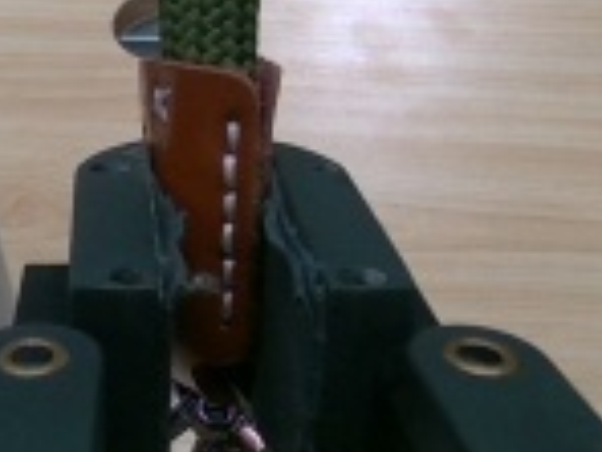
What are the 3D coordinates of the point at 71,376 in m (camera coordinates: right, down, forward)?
(-0.018, 0.012, 0.068)

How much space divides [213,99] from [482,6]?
31.8cm

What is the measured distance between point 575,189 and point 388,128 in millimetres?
67

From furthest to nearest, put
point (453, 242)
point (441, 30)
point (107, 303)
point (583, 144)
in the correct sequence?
point (441, 30) > point (583, 144) > point (453, 242) > point (107, 303)

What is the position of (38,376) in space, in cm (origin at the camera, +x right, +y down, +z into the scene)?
(-2.1, 1.2, 6.8)

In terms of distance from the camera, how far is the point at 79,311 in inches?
2.95

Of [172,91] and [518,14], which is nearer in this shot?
[172,91]

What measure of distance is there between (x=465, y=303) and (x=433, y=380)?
0.23 metres

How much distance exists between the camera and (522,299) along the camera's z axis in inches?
11.77

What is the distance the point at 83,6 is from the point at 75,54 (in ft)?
0.10

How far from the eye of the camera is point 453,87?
0.35 m

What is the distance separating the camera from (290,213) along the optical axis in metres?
0.09

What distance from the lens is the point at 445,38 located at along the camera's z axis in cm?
37.1

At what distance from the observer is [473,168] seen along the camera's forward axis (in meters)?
0.33

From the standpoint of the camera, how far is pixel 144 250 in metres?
0.08

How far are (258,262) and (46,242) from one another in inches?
8.51

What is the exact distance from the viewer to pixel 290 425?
0.09 meters

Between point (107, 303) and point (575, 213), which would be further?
point (575, 213)

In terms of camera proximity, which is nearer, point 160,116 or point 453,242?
point 160,116

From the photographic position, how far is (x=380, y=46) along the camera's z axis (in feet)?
1.20

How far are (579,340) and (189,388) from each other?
21.5cm

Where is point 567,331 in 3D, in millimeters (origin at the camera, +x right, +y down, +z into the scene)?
(79, 32, 293)

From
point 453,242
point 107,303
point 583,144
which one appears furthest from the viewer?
point 583,144
